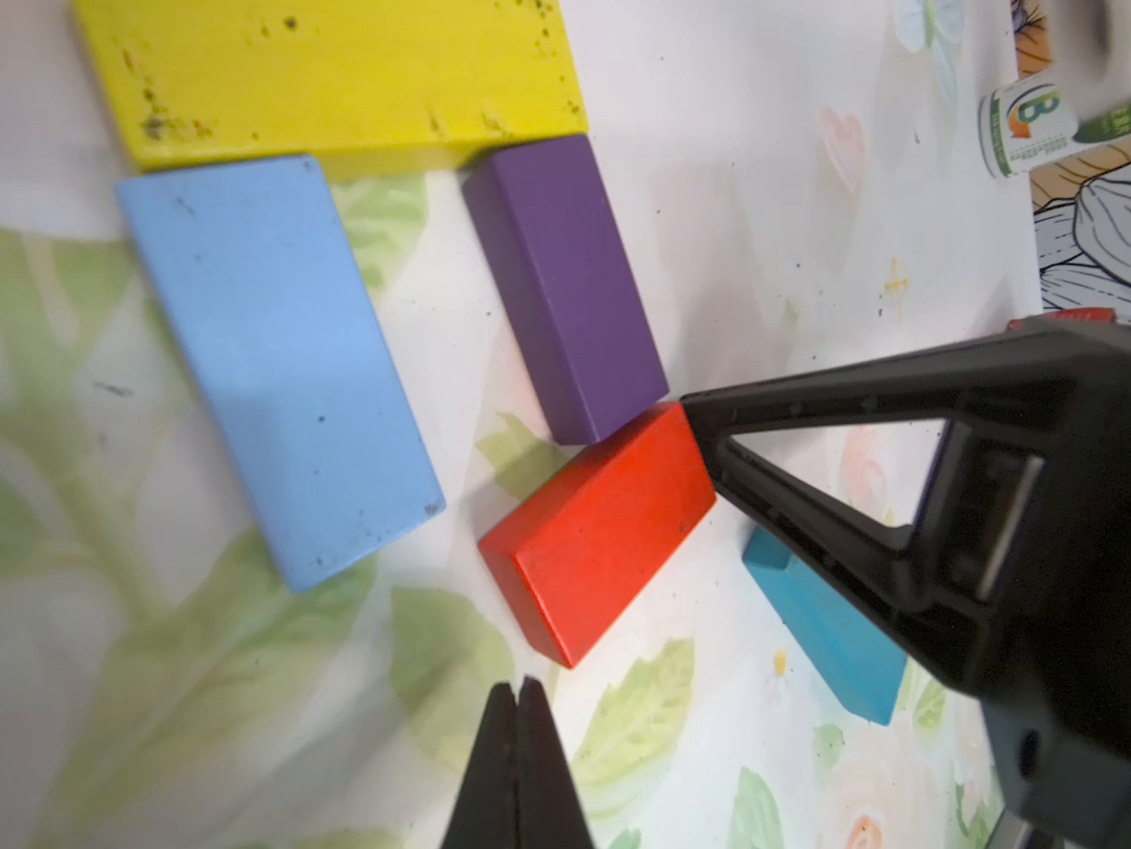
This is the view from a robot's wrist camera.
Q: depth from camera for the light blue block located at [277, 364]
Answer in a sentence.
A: In camera coordinates, the light blue block located at [277, 364] has a depth of 8.0 centimetres.
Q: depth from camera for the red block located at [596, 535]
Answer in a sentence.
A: In camera coordinates, the red block located at [596, 535] has a depth of 11.2 centimetres.
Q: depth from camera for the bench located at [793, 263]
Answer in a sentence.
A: In camera coordinates, the bench located at [793, 263] has a depth of 18.9 centimetres.
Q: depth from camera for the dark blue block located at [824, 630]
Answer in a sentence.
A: In camera coordinates, the dark blue block located at [824, 630] has a depth of 17.1 centimetres.
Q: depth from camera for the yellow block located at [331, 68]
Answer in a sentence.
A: In camera coordinates, the yellow block located at [331, 68] has a depth of 8.5 centimetres.
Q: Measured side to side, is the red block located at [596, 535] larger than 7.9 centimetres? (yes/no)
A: no
